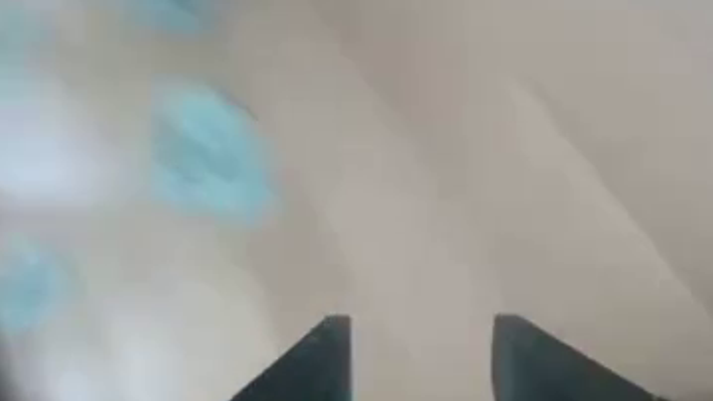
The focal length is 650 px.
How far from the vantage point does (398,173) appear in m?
0.248

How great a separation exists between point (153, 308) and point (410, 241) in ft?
0.448

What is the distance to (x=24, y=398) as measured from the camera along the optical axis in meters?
0.344

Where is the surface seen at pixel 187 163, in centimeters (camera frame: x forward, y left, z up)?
(30.7, 7.9, 1.7)

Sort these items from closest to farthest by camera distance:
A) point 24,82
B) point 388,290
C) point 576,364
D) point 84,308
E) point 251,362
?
point 576,364
point 388,290
point 251,362
point 84,308
point 24,82

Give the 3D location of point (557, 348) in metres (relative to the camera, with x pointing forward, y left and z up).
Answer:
(0.089, -0.028, -0.021)

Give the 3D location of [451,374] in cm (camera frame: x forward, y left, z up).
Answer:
(22.3, -3.4, -6.1)

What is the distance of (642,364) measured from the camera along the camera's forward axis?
19.2 cm

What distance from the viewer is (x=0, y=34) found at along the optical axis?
414 mm

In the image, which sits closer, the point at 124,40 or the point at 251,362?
the point at 251,362

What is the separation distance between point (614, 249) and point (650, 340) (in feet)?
0.099

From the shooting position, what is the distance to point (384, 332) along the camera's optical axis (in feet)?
0.785

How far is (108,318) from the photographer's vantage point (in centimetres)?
31.9

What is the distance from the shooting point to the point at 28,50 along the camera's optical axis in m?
0.394

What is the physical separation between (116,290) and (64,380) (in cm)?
5.8

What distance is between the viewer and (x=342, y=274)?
25.3cm

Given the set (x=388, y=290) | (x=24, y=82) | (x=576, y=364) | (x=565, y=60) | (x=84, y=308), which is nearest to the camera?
(x=576, y=364)

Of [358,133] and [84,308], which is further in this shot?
[84,308]

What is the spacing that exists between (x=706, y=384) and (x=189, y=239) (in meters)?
0.216

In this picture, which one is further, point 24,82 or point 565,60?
point 24,82

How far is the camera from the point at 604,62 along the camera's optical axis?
0.214 m

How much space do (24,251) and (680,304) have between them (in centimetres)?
33.3

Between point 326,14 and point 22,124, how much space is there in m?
0.215
